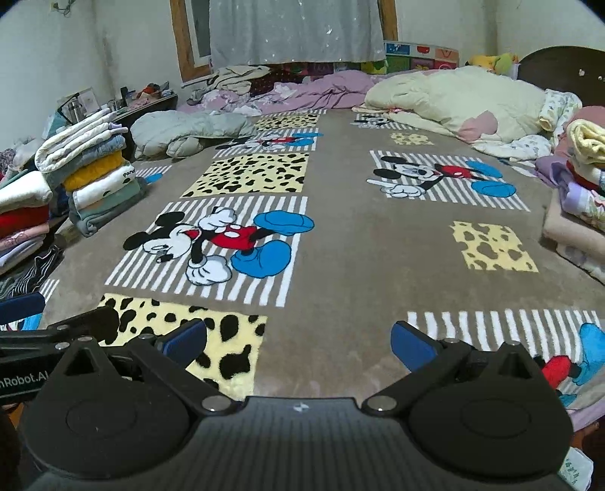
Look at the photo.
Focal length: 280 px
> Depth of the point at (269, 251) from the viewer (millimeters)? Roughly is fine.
approximately 430mm
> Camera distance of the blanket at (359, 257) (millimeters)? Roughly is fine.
approximately 400mm
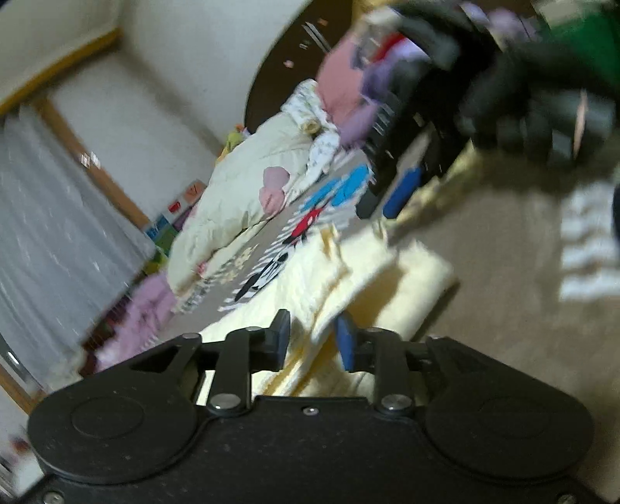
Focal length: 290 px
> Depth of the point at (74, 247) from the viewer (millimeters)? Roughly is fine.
approximately 1193mm
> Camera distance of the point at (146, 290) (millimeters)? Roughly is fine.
approximately 1224mm
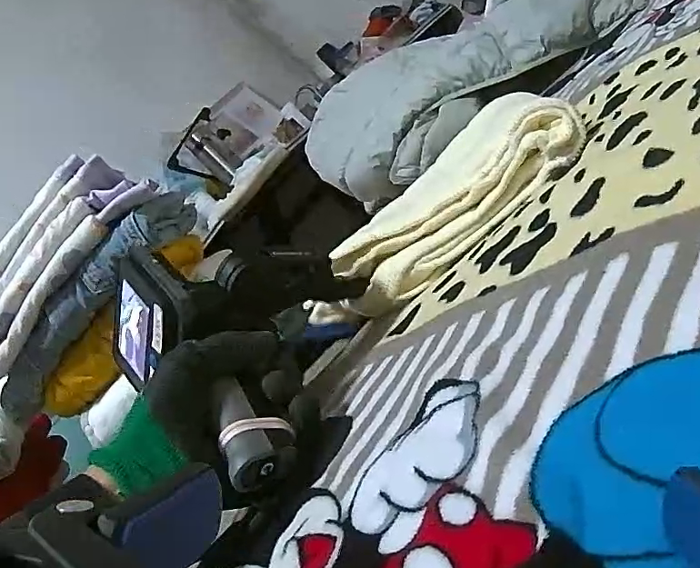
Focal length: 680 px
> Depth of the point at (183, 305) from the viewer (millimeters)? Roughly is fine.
approximately 370mm
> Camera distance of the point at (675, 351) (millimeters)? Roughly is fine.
approximately 176mm
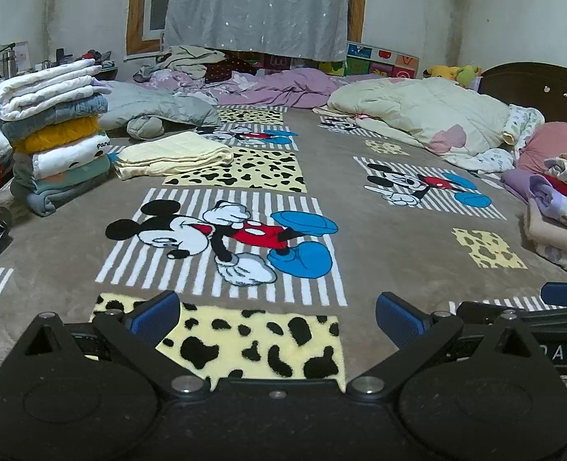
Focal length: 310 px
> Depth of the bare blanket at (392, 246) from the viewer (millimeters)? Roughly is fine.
approximately 480mm
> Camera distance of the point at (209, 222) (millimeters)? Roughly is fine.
approximately 485mm
